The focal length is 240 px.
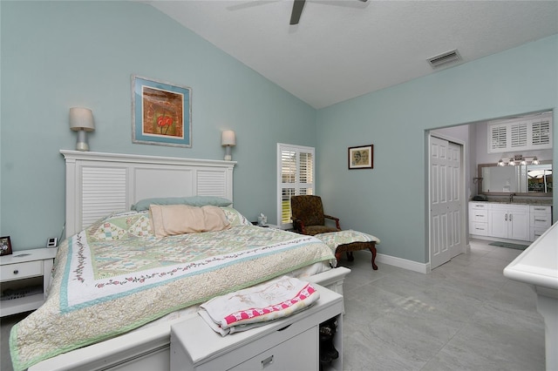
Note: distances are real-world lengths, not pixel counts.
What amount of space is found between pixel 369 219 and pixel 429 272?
43.7 inches

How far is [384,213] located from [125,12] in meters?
4.50

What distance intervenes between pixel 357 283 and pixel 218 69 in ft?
11.9

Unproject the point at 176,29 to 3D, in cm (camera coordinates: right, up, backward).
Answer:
(-140, 214, -333)

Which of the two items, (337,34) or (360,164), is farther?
(360,164)

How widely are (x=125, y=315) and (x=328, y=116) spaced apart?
4454 millimetres

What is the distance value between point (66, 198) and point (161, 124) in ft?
4.40

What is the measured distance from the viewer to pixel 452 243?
416cm

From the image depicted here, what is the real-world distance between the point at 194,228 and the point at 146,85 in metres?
1.98

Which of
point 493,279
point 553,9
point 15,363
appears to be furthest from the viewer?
point 493,279

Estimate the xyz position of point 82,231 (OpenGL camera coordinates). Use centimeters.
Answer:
(-193, -45, -239)

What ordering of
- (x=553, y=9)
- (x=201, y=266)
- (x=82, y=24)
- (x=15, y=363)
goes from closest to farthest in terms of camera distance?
1. (x=15, y=363)
2. (x=201, y=266)
3. (x=553, y=9)
4. (x=82, y=24)

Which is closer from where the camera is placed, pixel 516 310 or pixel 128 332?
pixel 128 332

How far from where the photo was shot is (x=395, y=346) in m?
1.91

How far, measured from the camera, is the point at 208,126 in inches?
142

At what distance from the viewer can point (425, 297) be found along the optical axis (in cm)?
273

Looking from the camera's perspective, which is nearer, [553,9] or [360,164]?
[553,9]

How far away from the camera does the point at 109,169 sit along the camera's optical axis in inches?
112

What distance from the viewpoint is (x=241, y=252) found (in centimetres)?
174

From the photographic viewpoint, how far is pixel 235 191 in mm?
3852

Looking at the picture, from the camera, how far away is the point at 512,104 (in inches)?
108

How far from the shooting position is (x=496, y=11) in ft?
7.69

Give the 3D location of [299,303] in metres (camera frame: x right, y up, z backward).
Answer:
(0.11, -0.63, -1.29)
